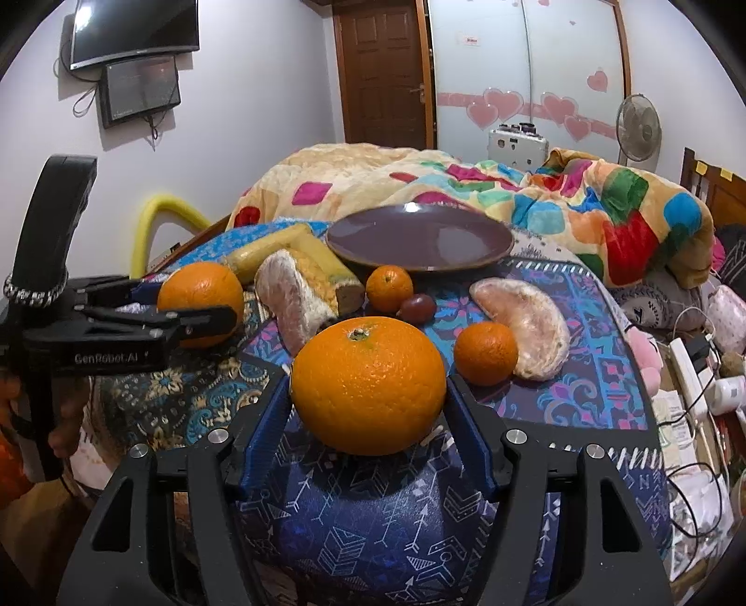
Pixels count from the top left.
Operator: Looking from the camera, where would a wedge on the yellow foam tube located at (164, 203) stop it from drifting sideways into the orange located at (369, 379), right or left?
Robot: Right
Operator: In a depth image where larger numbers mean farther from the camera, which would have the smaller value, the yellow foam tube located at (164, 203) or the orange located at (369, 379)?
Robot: The orange
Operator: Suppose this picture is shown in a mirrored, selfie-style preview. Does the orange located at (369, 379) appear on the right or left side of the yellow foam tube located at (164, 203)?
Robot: Left
